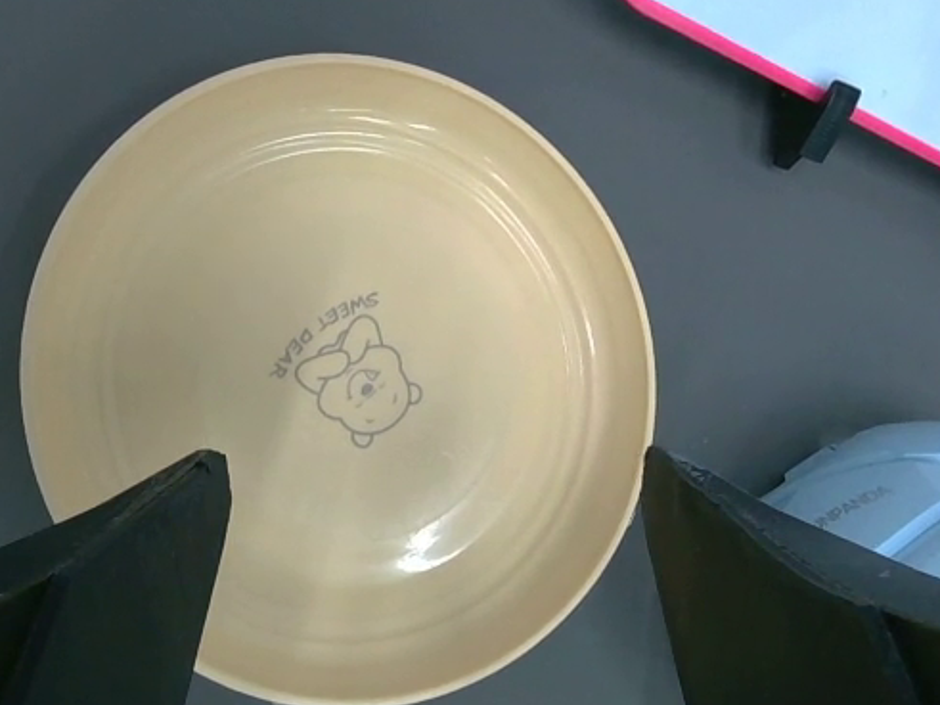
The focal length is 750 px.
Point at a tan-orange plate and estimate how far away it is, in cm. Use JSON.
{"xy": [334, 274], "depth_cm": 24.5}
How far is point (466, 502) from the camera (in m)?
0.25
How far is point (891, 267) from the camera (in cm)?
35.1
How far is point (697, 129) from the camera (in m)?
0.32
